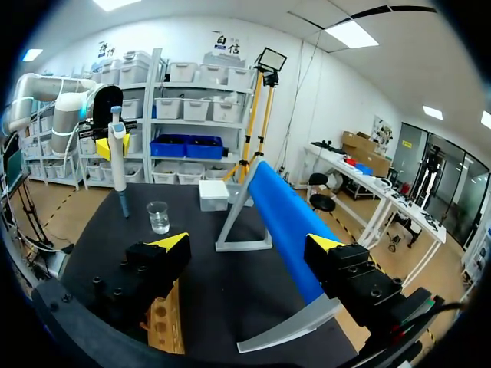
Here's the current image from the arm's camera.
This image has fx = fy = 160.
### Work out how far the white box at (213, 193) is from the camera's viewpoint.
It's roughly 57.5 centimeters from the lens.

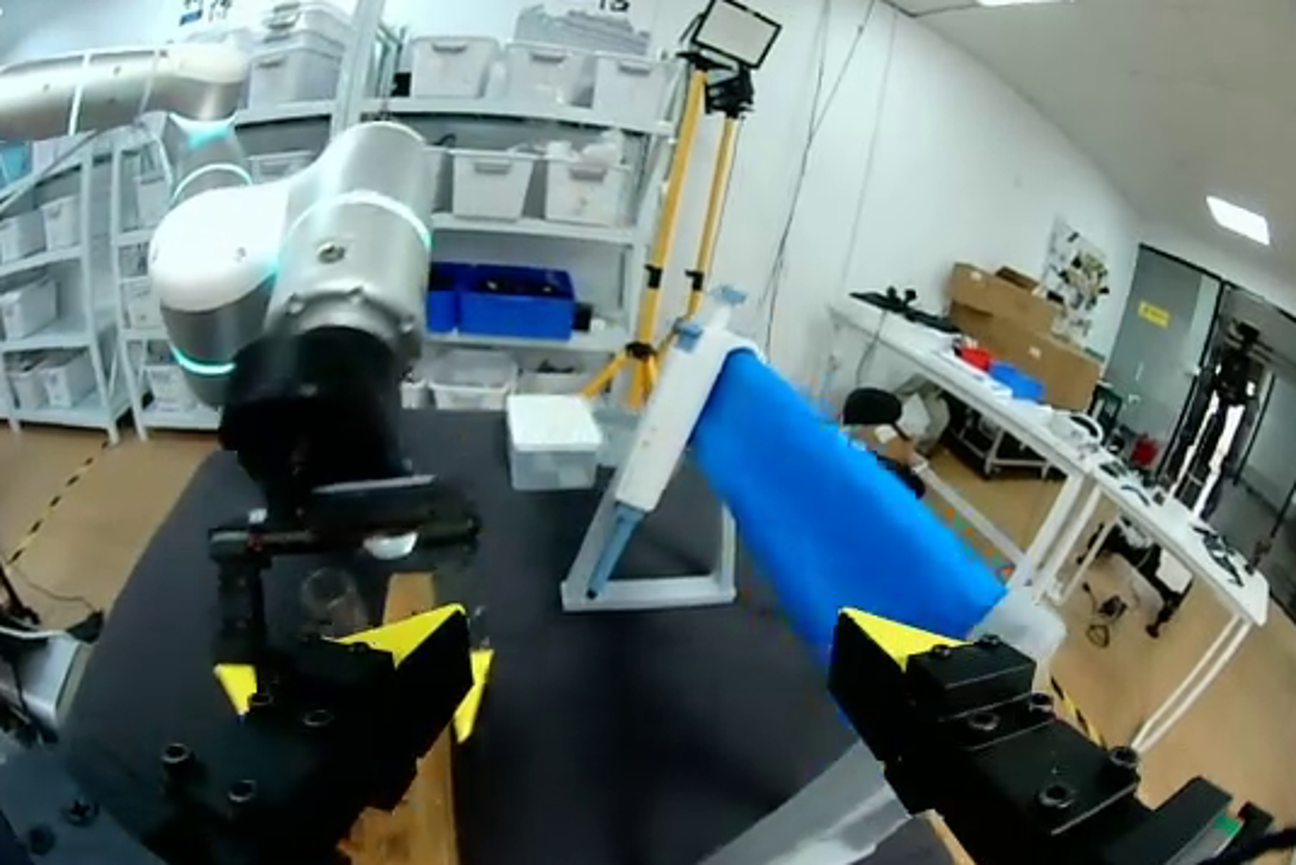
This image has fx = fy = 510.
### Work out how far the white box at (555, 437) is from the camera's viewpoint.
It's roughly 58.2 centimeters from the lens.

